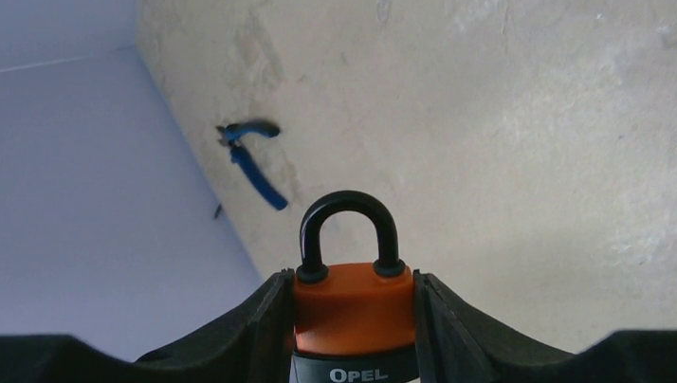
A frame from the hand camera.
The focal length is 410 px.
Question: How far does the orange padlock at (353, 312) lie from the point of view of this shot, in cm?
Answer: About 13.6 centimetres.

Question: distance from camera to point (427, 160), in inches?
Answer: It's about 12.5 inches away.

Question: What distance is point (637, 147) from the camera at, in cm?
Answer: 19.9 centimetres from the camera.

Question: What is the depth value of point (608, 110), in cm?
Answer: Around 20.3 centimetres.

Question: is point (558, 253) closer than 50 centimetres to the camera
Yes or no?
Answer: yes

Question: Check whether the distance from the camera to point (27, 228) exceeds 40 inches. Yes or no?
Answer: no

